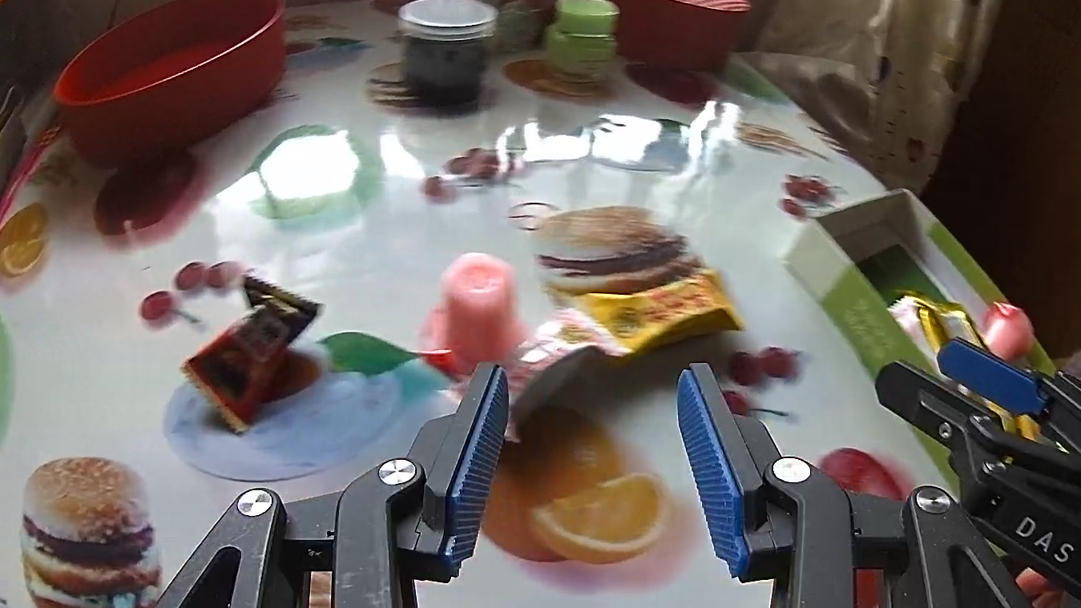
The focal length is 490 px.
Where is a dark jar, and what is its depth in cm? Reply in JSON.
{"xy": [444, 50], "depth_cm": 32.1}
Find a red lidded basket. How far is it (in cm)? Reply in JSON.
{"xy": [664, 7], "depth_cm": 42.3}
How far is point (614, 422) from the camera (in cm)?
19.9
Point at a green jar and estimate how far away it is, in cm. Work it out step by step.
Position in the image: (583, 45)
Endpoints: (545, 38), (616, 45)
Span in the image = sqrt((616 - 545)^2 + (45 - 38)^2) = 71 px
True span ≈ 5.9 cm
Distance from the camera = focal length * true span / span in the image = 490 * 5.9 / 71 = 40.7 cm
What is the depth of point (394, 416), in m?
0.18
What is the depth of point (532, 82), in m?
0.39
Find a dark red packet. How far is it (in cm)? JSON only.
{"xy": [247, 354], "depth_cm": 16.2}
